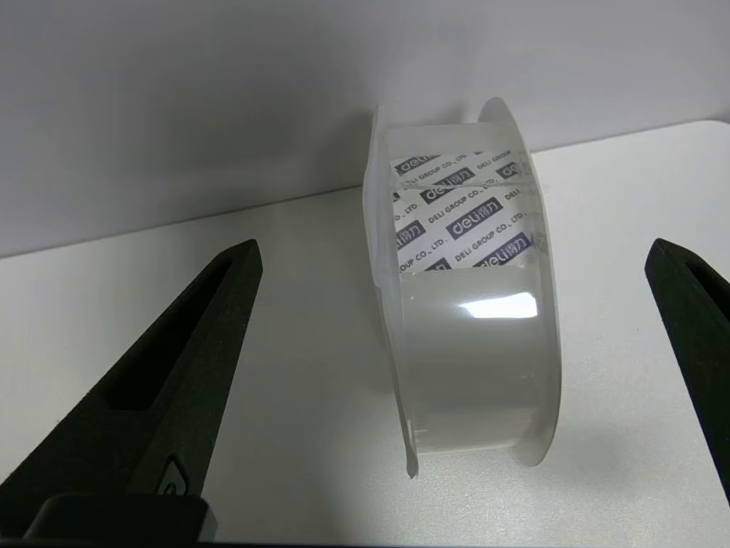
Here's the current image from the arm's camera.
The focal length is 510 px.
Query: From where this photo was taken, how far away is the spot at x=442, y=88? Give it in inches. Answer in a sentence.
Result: The estimated depth of the spot at x=442, y=88 from the camera is 6.6 inches.
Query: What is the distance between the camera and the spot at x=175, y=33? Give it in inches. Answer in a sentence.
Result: Seen from the camera, the spot at x=175, y=33 lies at a depth of 4.9 inches.
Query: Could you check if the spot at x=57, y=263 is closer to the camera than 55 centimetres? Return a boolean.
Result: True
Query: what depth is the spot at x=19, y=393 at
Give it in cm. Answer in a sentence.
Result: The z-distance from the camera to the spot at x=19, y=393 is 21.3 centimetres.
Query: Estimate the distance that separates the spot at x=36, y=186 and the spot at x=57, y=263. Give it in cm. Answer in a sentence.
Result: Measured in 3D, the distance from the spot at x=36, y=186 to the spot at x=57, y=263 is 5.4 centimetres.
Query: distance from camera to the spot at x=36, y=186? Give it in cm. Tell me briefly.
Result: The depth of the spot at x=36, y=186 is 18.0 centimetres.
